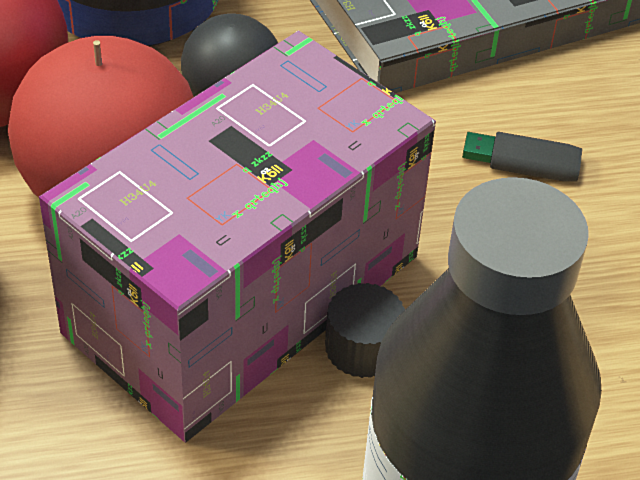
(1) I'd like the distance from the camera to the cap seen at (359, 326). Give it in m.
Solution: Around 0.500 m
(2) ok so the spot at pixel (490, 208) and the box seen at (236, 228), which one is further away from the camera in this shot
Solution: The box seen at (236, 228)
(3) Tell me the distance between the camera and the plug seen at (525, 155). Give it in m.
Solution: Around 0.578 m
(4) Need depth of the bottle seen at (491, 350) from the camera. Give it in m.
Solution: Around 0.323 m
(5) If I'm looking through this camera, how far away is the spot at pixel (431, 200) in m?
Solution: Around 0.570 m
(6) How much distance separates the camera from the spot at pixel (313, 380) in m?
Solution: Around 0.508 m
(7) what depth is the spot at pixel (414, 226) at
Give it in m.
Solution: Around 0.531 m
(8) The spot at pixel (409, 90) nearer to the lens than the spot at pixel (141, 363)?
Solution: Nope
